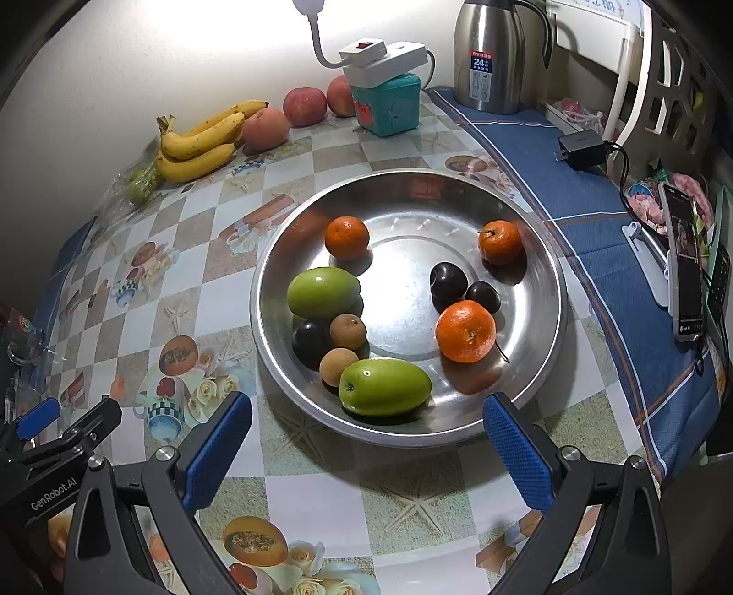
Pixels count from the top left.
If a gripper carried one of them right in front of its camera, which would leave more of the scene visible, the metal bowl at <423, 218> or the green fruit at <372, 387>?
Answer:
the green fruit
To narrow the gap between the charger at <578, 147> and the green fruit at <372, 387> by nudging only the green fruit at <372, 387>, which side of the green fruit at <372, 387> do you touch, left or right, in the camera's view?
Answer:
left
In the camera's view, should the gripper head left or right to get from the charger to the green fruit at <372, 387>?
Answer:
left
If the photo were a map with north at the top, would the charger be north of the dark round fruit at <479, 292>?
Answer:
yes
Using screen coordinates where y increases downward, is the dy needed to move a cursor from the charger to the green fruit at <372, 387> positive or negative?
Answer:
positive
